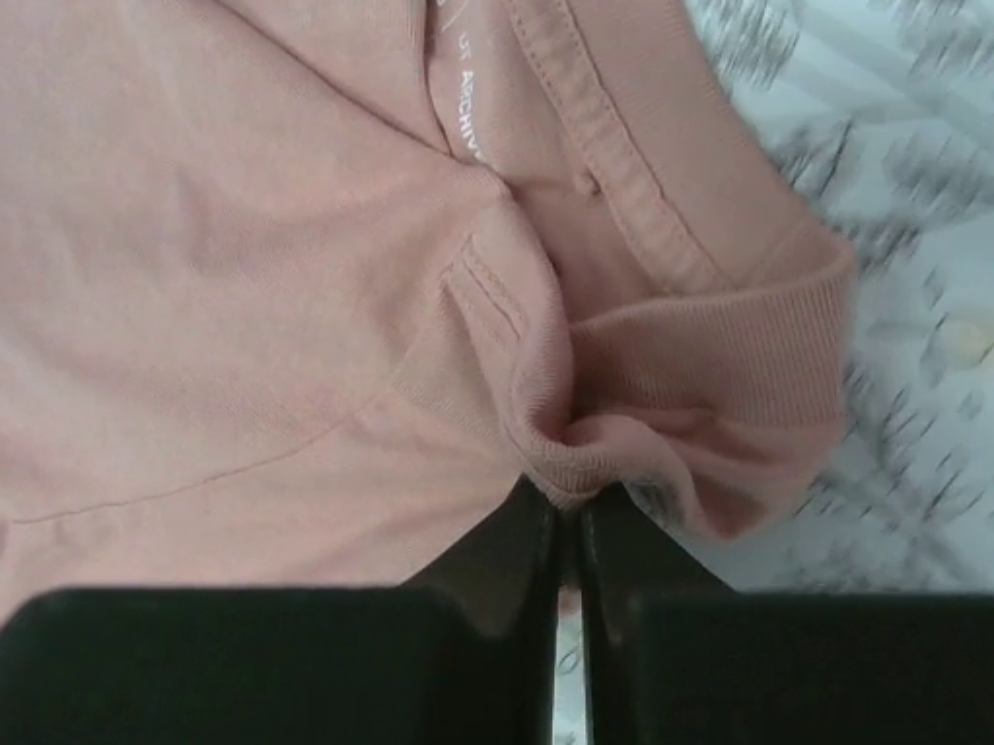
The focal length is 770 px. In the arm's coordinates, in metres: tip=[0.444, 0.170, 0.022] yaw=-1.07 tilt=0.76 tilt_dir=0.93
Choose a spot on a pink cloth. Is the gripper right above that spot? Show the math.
Pink cloth: pixel (372, 209)
Where the gripper would land: (576, 453)
Error right in the image ≈ -0.043 m
Error up in the image ≈ 0.047 m
Image right, in the arm's axes = (cos(yaw), sin(yaw)) = (cos(-1.07), sin(-1.07)) = (0.480, -0.877)
Image up, in the arm's axes = (-sin(yaw), cos(yaw)) = (0.877, 0.480)
Move = error right * image right + error up * image up = -0.043 * (0.480, -0.877) + 0.047 * (0.877, 0.480) = (0.021, 0.060) m
Goal = tip + move = (0.444, 0.170) + (0.021, 0.060) = (0.465, 0.230) m
Length of the move = sqrt(0.021^2 + 0.060^2) = 0.064 m
Lined up (within 0.02 m)? 0.064 >= 0.02, so no
